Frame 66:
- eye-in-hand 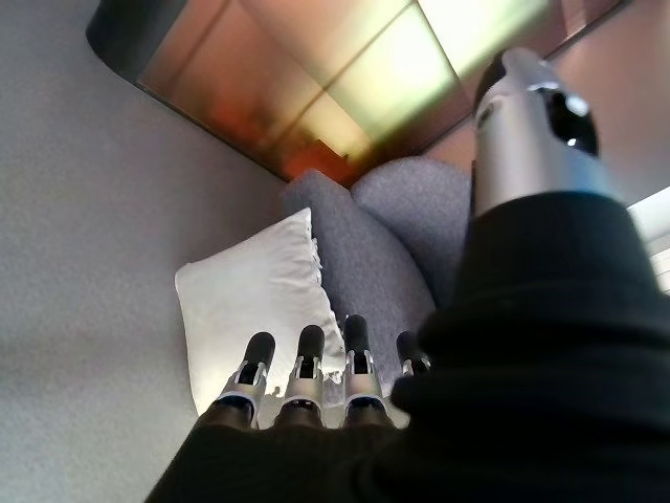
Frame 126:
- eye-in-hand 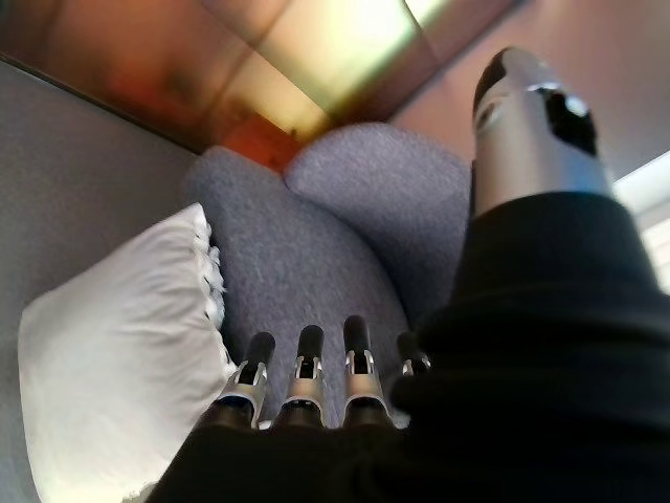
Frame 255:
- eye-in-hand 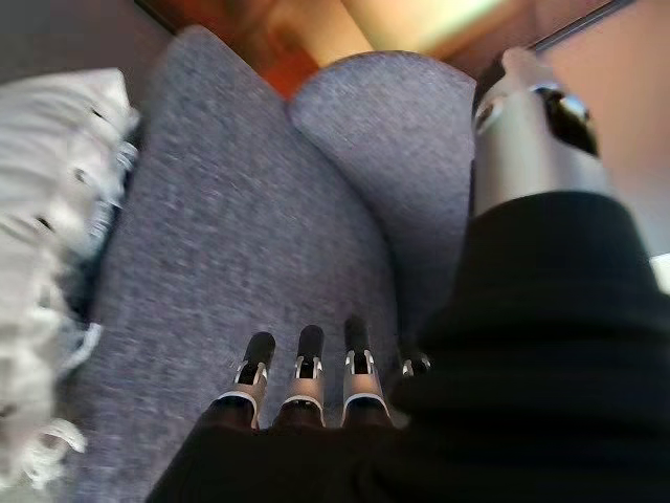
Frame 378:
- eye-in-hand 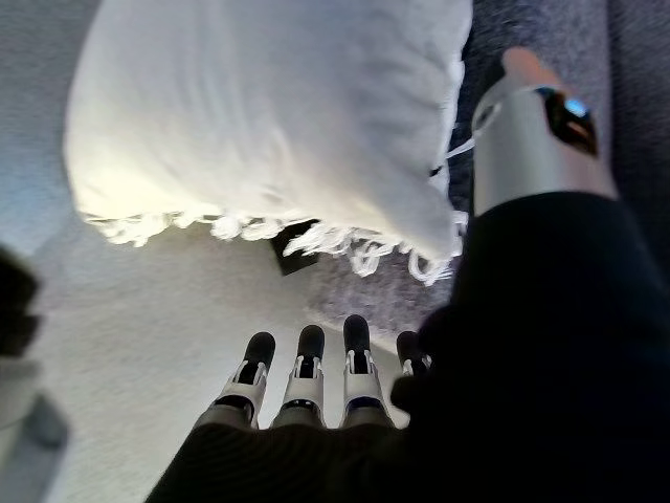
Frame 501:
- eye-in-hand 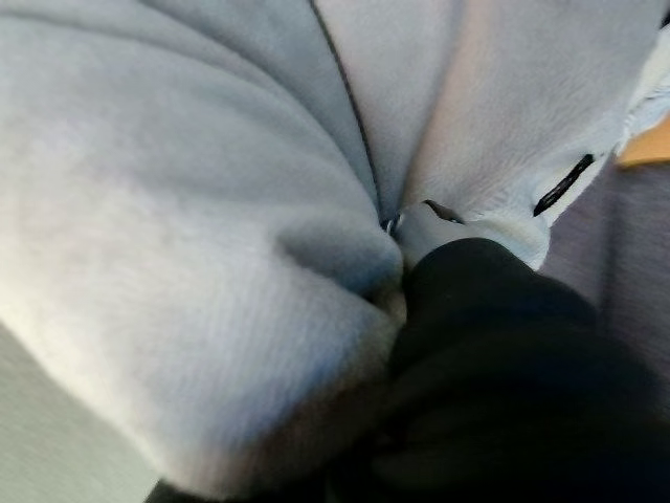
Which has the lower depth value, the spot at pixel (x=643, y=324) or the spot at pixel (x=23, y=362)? spot at pixel (x=23, y=362)
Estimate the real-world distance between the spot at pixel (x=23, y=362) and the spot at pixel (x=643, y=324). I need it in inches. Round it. 37
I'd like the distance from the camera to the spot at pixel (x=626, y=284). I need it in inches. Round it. 21
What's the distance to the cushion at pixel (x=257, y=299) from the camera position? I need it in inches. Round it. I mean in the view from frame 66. 27
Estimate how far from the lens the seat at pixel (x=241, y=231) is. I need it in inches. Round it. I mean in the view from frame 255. 16
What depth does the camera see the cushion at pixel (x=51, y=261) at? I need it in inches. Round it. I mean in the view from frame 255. 11
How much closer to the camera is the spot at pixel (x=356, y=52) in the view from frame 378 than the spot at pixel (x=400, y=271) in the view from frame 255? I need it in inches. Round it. 26
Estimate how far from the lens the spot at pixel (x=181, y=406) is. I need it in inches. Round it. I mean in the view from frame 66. 29
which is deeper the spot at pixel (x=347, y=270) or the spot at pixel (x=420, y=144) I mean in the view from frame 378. spot at pixel (x=347, y=270)
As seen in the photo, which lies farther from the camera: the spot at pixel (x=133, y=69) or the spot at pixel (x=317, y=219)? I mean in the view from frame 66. spot at pixel (x=133, y=69)
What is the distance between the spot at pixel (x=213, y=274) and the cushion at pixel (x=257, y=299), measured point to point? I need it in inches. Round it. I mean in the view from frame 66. 6
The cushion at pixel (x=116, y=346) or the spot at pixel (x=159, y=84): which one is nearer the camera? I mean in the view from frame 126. cushion at pixel (x=116, y=346)
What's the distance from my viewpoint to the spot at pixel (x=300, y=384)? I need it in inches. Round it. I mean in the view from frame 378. 5
